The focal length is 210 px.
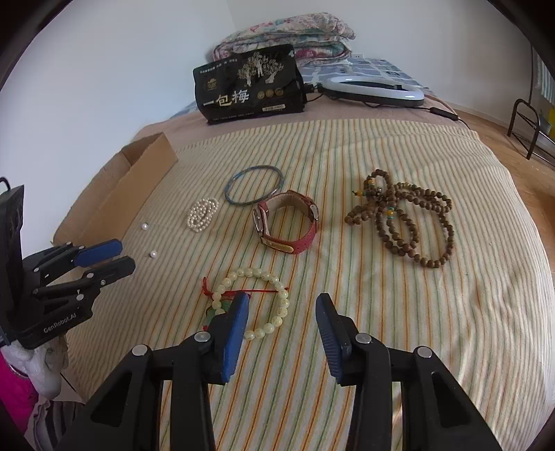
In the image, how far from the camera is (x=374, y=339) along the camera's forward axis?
0.237 ft

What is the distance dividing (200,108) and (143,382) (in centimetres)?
51.1

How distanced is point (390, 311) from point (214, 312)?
0.134 m

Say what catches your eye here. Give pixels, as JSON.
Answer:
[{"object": "pale bead bracelet", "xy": [255, 302]}]

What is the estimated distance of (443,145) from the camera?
0.722 feet

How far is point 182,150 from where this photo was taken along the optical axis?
371 millimetres

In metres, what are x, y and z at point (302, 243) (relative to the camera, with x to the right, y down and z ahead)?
(0.019, 0.002, 0.169)

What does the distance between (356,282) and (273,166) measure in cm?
17.2

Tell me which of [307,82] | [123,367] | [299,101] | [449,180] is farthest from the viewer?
[307,82]

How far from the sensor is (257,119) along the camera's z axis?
38.5 cm

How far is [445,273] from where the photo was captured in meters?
0.135

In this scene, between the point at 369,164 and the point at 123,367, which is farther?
the point at 369,164

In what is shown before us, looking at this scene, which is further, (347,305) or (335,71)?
(335,71)

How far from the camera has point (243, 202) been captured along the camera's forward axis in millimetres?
224

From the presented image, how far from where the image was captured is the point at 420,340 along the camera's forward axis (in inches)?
4.44

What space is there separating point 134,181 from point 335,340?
12.85 inches

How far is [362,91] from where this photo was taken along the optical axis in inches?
12.57

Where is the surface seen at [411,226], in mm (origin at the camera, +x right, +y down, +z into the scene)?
(117, -13, 163)
